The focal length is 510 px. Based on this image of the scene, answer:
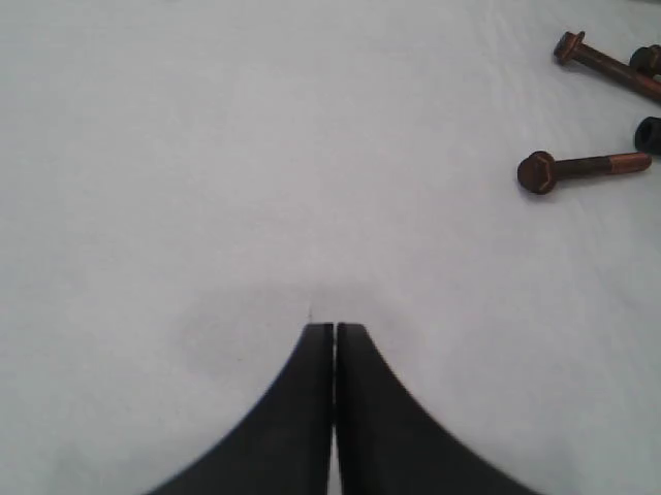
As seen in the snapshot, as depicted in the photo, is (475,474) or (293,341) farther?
(293,341)

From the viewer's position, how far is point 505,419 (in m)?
0.220

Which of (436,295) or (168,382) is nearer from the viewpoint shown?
(168,382)

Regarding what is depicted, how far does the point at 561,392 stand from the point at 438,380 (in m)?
0.058

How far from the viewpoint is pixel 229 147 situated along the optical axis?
0.322 metres

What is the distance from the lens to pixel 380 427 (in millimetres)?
75

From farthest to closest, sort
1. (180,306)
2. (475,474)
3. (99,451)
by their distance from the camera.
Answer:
(180,306) → (99,451) → (475,474)

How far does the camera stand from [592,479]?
0.205m

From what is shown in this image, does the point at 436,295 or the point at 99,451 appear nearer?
the point at 99,451

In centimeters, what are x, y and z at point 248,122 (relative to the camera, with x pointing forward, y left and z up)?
(33.8, 5.5, 6.9)

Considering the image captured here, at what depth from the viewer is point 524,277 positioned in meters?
0.293

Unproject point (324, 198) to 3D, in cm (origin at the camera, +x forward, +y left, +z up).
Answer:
(30.8, 0.4, 1.6)

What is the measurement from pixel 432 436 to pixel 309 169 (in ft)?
0.842

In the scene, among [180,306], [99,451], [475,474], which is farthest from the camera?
[180,306]

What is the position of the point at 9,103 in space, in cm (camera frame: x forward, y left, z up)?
(31.5, 19.6, 7.5)

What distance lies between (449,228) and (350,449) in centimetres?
23.9

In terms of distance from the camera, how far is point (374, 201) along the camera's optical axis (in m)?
0.311

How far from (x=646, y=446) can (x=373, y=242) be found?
158mm

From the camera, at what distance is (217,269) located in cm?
26.1

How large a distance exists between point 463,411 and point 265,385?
8.5 cm

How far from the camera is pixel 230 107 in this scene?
344 millimetres

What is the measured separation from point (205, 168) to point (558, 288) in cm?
21.7

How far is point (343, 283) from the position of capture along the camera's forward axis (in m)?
0.268
